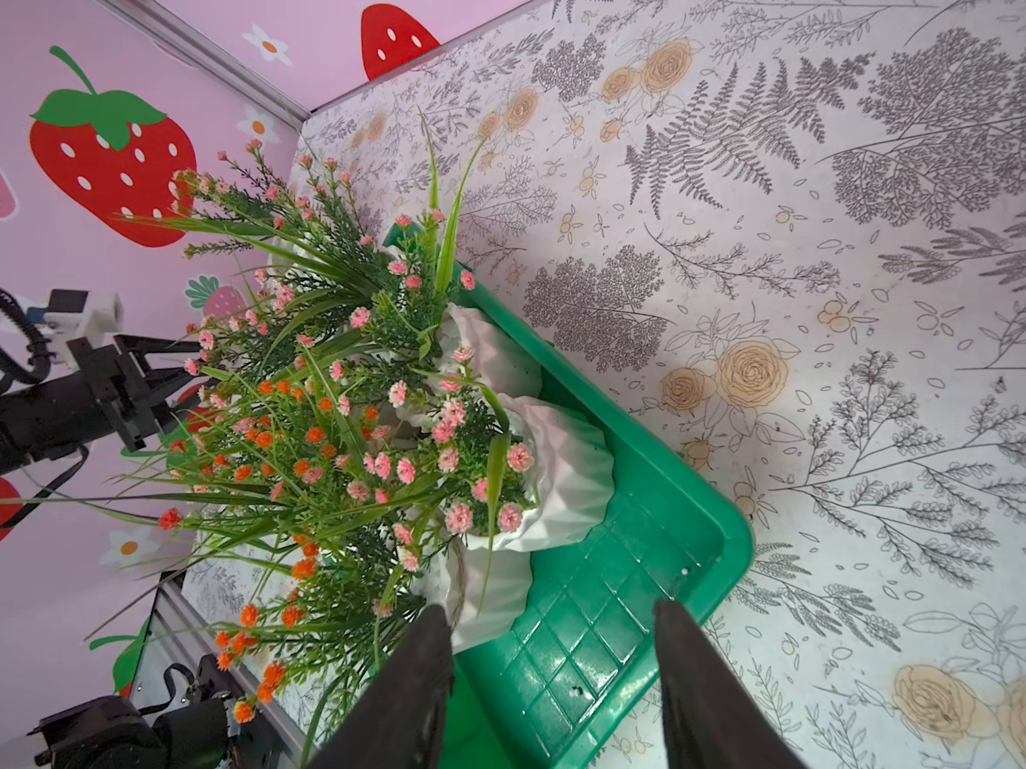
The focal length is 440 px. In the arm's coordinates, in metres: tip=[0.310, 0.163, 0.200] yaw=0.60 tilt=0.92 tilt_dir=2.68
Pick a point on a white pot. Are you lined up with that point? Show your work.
White pot: at (571, 474)
Where the gripper would land if lowered vertically: (703, 582)
Gap right in the picture ≈ -0.069 m
Gap up in the picture ≈ 0.050 m
Picture right, in the arm's axes = (cos(yaw), sin(yaw)) = (cos(0.60), sin(0.60)) = (0.825, 0.565)
Picture up, in the arm's axes = (-sin(yaw), cos(yaw)) = (-0.565, 0.825)
Move = gap right × picture right + gap up × picture up = -0.069 × (0.825, 0.565) + 0.050 × (-0.565, 0.825) = (-0.085, 0.002) m
Target = tip + move = (0.310, 0.163) + (-0.085, 0.002) = (0.225, 0.165) m
Distance to move = √((-0.085)² + 0.002²) = 0.085 m
Lined up (within 0.02 m)? 0.085 ≥ 0.02, so no
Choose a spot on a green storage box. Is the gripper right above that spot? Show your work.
Green storage box: at (550, 685)
Where the gripper would land if lowered vertically: (703, 582)
Gap right in the picture ≈ -0.124 m
Gap up in the picture ≈ -0.071 m
Picture right, in the arm's axes = (cos(yaw), sin(yaw)) = (cos(0.60), sin(0.60)) = (0.825, 0.565)
Picture up, in the arm's axes = (-sin(yaw), cos(yaw)) = (-0.565, 0.825)
Move = gap right × picture right + gap up × picture up = -0.124 × (0.825, 0.565) + (-0.071) × (-0.565, 0.825) = (-0.062, -0.129) m
Target = tip + move = (0.310, 0.163) + (-0.062, -0.129) = (0.248, 0.034) m
Distance to move = √((-0.062)² + (-0.129)²) = 0.143 m
Lined up (within 0.02 m)? 0.143 ≥ 0.02, so no
